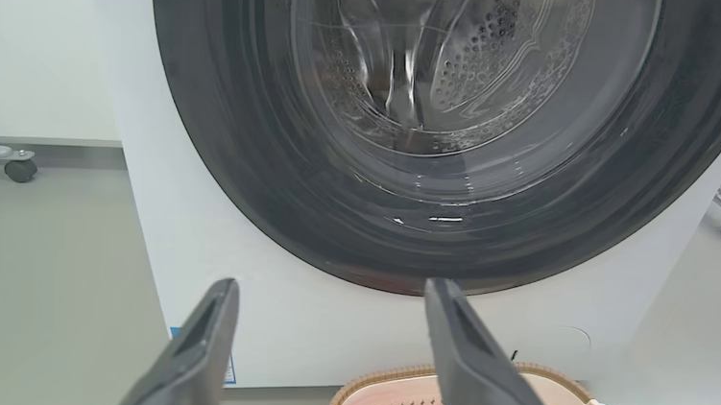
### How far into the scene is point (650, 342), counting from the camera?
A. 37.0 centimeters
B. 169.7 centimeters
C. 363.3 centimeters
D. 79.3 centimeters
D. 79.3 centimeters

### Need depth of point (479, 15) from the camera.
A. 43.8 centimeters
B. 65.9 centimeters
A. 43.8 centimeters

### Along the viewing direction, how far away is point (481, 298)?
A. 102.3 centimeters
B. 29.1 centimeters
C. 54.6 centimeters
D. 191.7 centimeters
C. 54.6 centimeters

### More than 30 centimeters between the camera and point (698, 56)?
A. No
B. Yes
B. Yes

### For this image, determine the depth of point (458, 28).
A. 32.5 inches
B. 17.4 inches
B. 17.4 inches

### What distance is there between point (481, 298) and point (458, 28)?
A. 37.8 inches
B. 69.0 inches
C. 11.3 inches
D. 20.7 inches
C. 11.3 inches

